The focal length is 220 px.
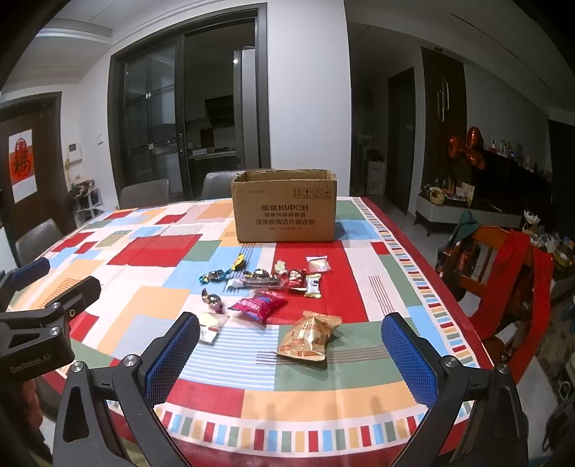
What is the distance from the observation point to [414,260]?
43.6 cm

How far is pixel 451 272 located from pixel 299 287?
0.512 meters

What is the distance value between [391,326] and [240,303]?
25.5cm

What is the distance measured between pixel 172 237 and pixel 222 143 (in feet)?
11.958

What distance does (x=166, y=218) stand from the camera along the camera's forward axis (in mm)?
730

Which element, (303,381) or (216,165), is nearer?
(303,381)

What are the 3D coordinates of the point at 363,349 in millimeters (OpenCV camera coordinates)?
(95, 133, 257)

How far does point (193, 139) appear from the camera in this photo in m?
3.498

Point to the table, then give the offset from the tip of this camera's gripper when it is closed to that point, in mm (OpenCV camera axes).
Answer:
(359, 391), offset (77, 126, 75)

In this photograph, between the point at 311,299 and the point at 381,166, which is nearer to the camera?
the point at 311,299

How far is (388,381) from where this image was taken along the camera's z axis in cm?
21.0

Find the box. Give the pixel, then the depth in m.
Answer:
[284,212], 0.487 m

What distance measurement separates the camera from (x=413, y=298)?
13.14 inches

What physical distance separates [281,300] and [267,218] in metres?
0.219

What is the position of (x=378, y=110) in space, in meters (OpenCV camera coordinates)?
(1.501, -2.349, 3.051)

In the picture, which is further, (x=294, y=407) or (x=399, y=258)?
(x=399, y=258)

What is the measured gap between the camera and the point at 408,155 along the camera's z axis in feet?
8.343

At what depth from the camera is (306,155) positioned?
151.0cm

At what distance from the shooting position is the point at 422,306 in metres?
0.314
